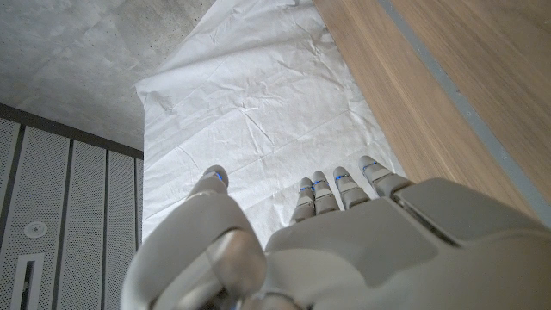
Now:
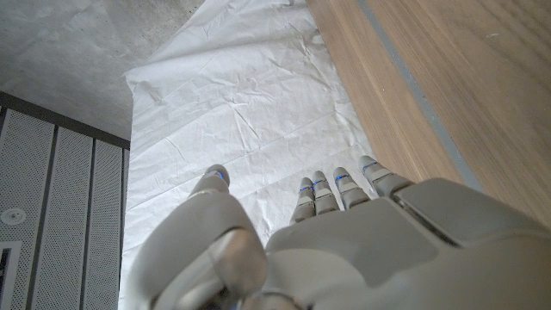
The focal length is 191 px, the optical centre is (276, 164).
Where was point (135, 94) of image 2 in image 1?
[146, 104]
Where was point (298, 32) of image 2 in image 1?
[306, 32]
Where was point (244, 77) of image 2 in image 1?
[253, 81]
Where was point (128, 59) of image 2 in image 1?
[137, 71]
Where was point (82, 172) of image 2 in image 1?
[97, 183]
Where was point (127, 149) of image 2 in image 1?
[140, 159]
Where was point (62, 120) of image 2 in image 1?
[76, 133]
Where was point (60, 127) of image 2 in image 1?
[75, 141]
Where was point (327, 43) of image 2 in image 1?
[337, 41]
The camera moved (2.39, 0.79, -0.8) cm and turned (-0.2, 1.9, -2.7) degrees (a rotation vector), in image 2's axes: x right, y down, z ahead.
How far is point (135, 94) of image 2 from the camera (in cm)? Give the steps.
Same point in image 1: (146, 104)
Lens distortion: small
Without the rotation = (146, 104) rotated by (0.2, -1.9, 2.7) degrees = (139, 95)
Shift in x = 139 − 135 = 4 px, too small to triangulate
Depth by eye ≈ 86.2 cm
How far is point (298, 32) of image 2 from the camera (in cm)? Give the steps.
Same point in image 1: (306, 32)
Lens distortion: small, but non-square pixels can throw off triangulation
Depth by eye ≈ 67.3 cm
